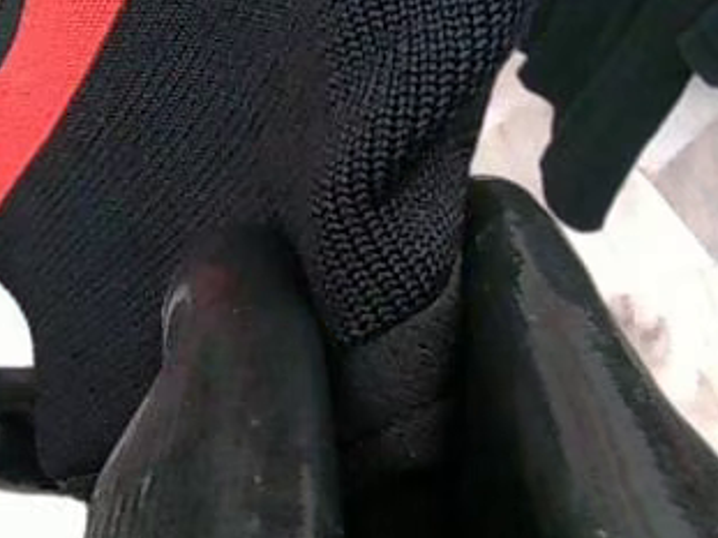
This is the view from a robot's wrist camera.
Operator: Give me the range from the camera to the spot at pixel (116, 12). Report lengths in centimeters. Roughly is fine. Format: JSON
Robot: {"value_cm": 12}
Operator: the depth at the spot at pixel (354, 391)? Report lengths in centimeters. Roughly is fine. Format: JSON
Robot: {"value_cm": 7}
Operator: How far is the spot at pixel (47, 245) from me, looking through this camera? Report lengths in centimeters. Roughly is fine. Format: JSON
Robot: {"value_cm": 14}
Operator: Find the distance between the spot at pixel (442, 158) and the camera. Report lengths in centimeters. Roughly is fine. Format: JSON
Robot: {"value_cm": 8}
